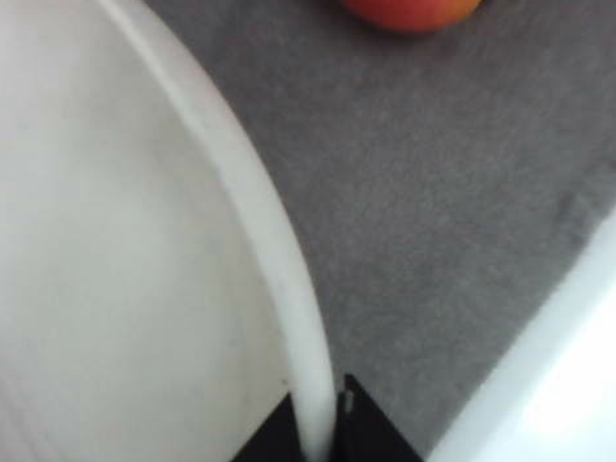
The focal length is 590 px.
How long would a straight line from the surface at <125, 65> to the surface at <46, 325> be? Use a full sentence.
The direct distance between the surface at <125, 65> and the surface at <46, 325> works out to 0.102 m.
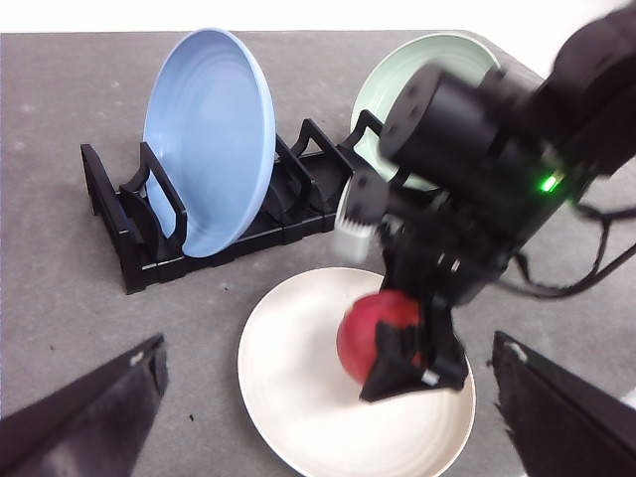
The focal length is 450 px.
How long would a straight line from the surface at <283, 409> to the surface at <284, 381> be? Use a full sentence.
The direct distance between the surface at <283, 409> and the surface at <284, 381> works out to 0.024 m.
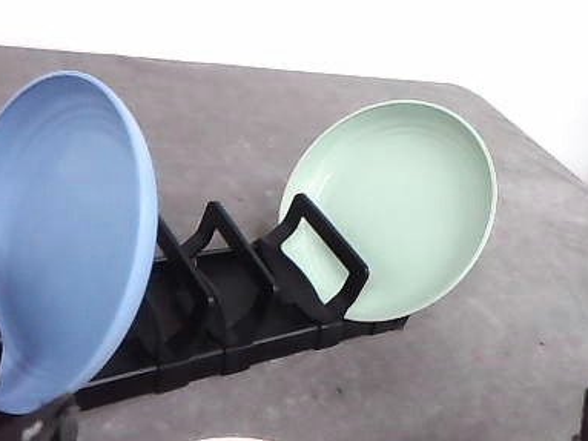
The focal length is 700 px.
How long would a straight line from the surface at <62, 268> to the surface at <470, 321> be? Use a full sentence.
The direct distance between the surface at <62, 268> and the surface at <470, 321> works out to 0.395 m.
